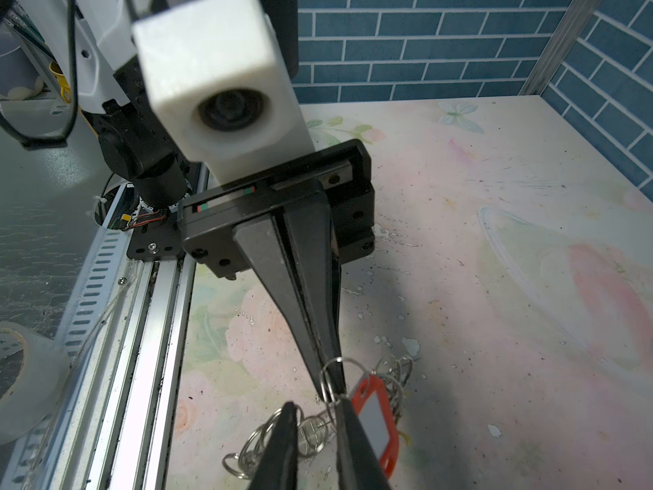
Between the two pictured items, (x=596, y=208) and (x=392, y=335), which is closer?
(x=392, y=335)

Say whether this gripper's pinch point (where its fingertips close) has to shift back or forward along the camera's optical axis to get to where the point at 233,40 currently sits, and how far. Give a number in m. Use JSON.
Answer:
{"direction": "back", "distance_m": 0.032}

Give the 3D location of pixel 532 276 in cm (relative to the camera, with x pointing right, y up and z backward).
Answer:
(26.8, -3.9, -37.3)

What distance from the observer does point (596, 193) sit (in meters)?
0.476

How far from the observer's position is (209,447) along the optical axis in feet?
0.790

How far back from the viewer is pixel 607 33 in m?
0.559

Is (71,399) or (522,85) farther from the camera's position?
(522,85)

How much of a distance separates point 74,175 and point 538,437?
67.9 cm

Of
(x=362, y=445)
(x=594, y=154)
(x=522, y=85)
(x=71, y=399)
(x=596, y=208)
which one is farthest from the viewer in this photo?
(x=522, y=85)

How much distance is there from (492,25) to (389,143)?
33.3 centimetres

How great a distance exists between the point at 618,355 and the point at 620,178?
0.336 metres

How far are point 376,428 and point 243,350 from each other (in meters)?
0.219

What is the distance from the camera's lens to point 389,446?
11.3 centimetres

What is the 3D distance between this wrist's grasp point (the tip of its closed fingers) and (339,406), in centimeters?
1.2

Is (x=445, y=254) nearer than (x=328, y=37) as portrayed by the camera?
Yes

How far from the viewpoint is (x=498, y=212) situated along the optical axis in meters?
0.437

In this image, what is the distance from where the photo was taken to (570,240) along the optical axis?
16.24 inches

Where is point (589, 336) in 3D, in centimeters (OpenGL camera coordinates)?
(30.3, -9.9, -33.0)

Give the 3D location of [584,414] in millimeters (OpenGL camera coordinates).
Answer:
(257, -158, -282)

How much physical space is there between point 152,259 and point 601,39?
34.17 inches

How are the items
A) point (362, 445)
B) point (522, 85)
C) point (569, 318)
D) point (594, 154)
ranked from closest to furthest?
point (362, 445)
point (569, 318)
point (594, 154)
point (522, 85)

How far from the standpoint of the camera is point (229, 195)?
135mm

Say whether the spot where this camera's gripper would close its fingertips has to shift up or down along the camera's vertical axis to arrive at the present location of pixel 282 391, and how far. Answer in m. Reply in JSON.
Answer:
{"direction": "down", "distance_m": 0.084}

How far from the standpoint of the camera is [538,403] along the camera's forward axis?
284mm

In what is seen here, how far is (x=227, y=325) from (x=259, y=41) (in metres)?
0.292

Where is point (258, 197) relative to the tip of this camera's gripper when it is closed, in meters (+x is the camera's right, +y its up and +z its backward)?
(-0.027, 0.075, -0.039)

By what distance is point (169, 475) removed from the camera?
22.8 cm
